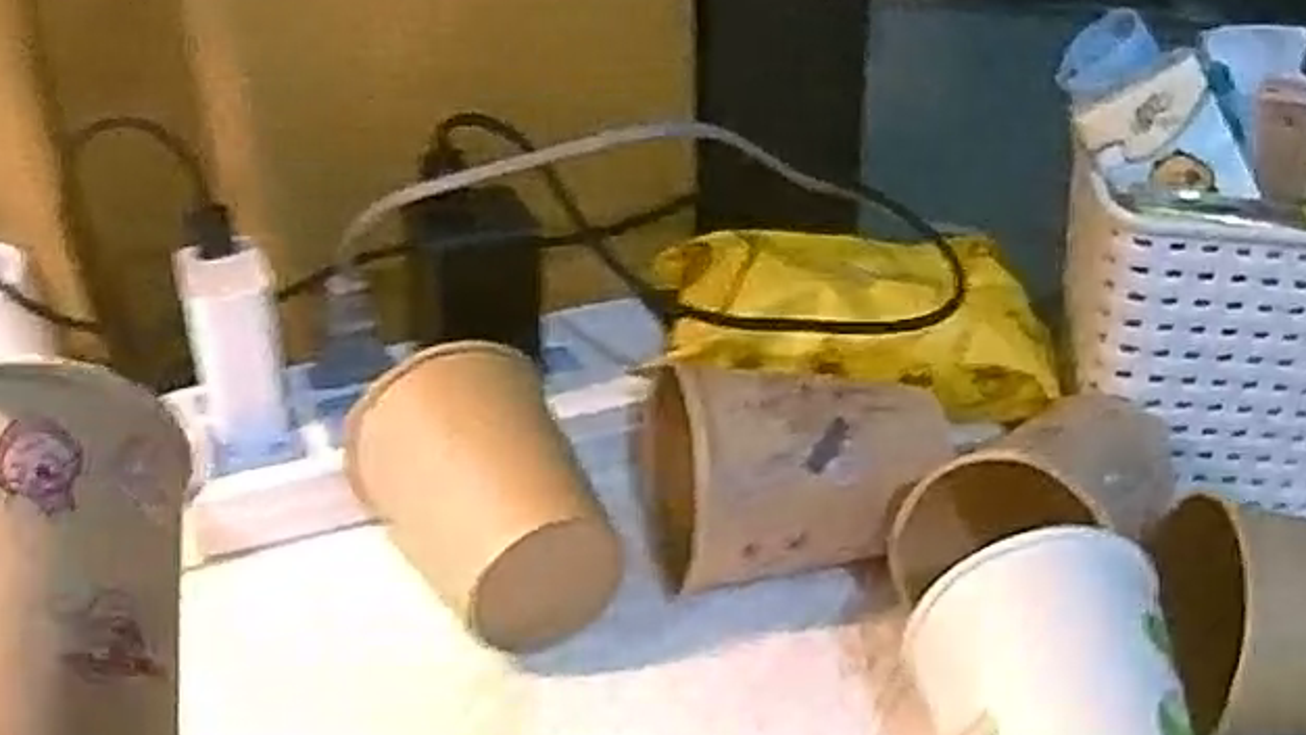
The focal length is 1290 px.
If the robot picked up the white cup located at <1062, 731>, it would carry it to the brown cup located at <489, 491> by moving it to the left in the frame.
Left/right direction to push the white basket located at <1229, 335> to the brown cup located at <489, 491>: left.
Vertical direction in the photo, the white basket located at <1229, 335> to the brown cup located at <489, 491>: down.
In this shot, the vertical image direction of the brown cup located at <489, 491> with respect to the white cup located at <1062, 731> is up.
